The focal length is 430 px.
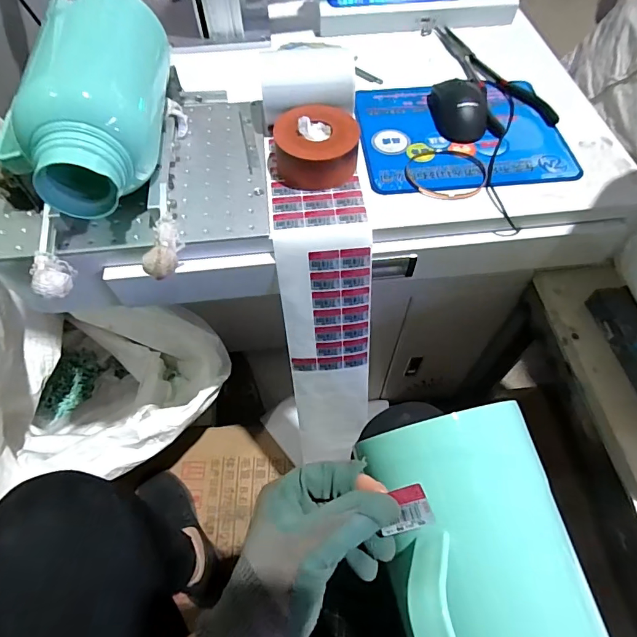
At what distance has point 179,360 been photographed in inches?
37.74

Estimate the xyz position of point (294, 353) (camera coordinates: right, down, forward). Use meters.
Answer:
(-0.031, 0.046, 0.565)

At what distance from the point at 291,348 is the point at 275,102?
30.4 cm

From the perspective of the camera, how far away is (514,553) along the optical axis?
0.29 m

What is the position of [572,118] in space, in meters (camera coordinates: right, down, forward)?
(0.340, -0.268, 0.570)

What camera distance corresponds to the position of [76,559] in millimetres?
414

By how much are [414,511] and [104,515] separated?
13.59 inches

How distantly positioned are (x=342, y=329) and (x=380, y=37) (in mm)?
486

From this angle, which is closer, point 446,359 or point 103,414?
point 446,359

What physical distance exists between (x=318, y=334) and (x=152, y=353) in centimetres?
50.8

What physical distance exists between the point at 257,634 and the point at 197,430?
0.70 metres

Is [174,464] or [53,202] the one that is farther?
[174,464]

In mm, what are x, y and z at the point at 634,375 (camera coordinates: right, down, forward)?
(369, 67, 496)

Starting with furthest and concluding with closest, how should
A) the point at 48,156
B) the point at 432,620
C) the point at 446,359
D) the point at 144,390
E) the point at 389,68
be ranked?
the point at 144,390 → the point at 446,359 → the point at 389,68 → the point at 48,156 → the point at 432,620

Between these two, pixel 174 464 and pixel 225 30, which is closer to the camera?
pixel 225 30

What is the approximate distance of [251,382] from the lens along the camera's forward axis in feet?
3.61

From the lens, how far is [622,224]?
51.3 centimetres

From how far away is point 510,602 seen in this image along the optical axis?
284 mm

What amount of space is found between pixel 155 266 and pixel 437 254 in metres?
0.32

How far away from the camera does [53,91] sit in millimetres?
391

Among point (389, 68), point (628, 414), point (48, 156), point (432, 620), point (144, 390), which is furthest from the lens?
point (144, 390)

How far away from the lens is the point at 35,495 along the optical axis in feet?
1.35

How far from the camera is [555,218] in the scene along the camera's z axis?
49.5 centimetres
